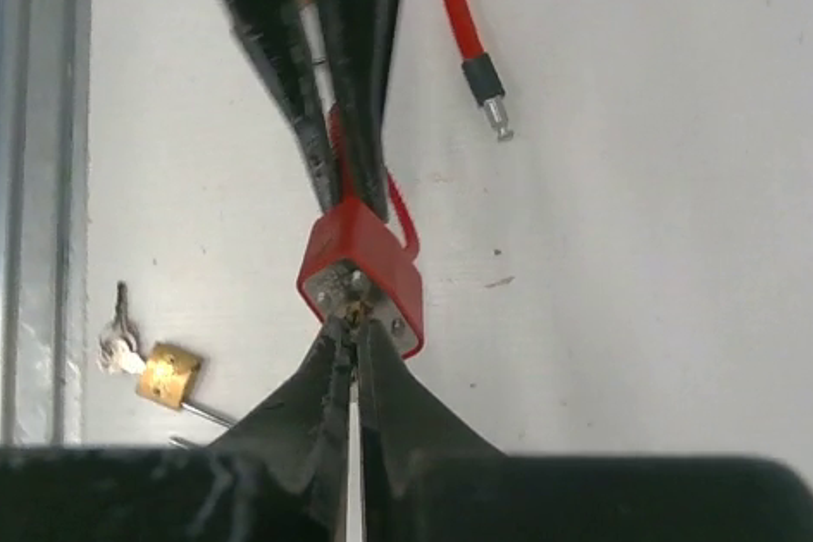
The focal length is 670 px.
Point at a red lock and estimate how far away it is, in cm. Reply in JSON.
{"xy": [357, 260], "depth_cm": 15.3}
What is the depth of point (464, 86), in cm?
38.1
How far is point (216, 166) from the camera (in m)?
0.384
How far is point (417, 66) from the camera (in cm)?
38.5
